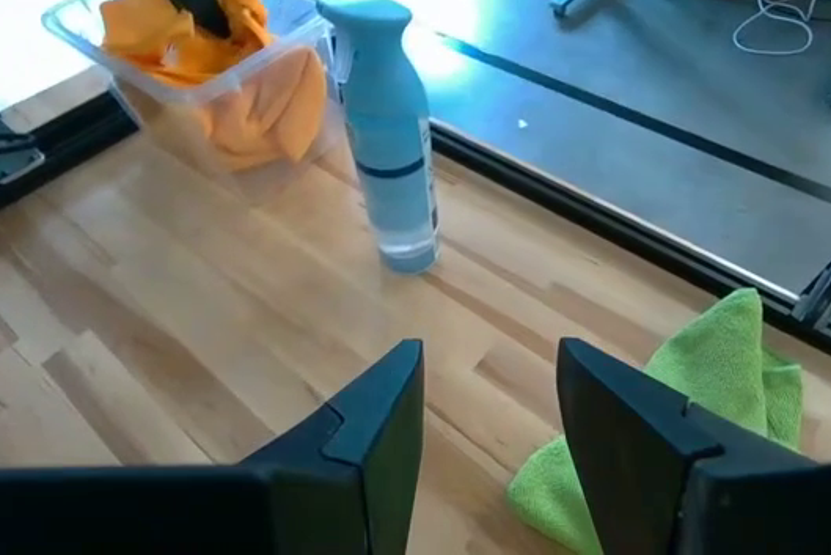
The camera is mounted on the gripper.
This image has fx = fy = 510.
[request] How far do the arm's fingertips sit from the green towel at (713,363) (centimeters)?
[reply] roughly 31.9 centimeters
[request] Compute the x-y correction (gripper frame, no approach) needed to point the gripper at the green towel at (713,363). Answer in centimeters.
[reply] right 18.0 centimeters; down 13.5 centimeters
